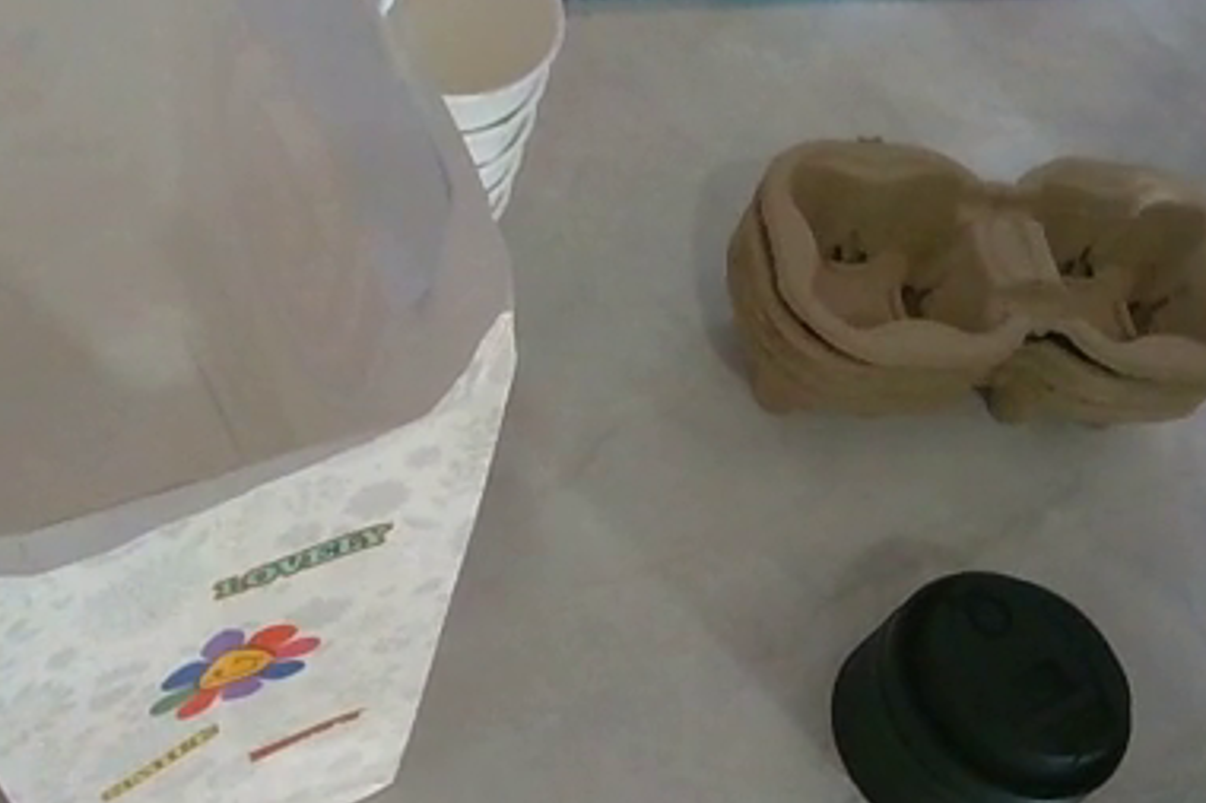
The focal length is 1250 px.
the round black lid breadth (cm) = 8
the paper cup seen at x=480, y=4 distance from viewpoint (cm) = 39
the bag seen at x=99, y=255 camera depth (cm) = 46
